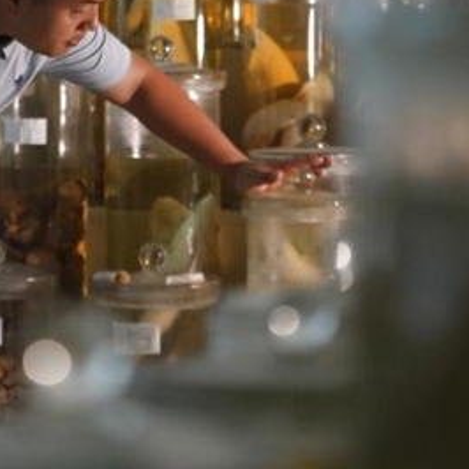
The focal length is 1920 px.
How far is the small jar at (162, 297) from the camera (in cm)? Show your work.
Edges: (89, 295), (220, 295)
Actual span ≈ 19.1 cm
Apparent span = 220 - 89 = 131 px
Depth = focal length * actual span / apparent span = 1920 * 19.1 / 131 = 279.9 cm
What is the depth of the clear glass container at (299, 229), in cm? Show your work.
Edges: (293, 149), (293, 289)
Actual span ≈ 21.6 cm
Apparent span = 289 - 149 = 140 px
Depth = focal length * actual span / apparent span = 1920 * 21.6 / 140 = 296.2 cm
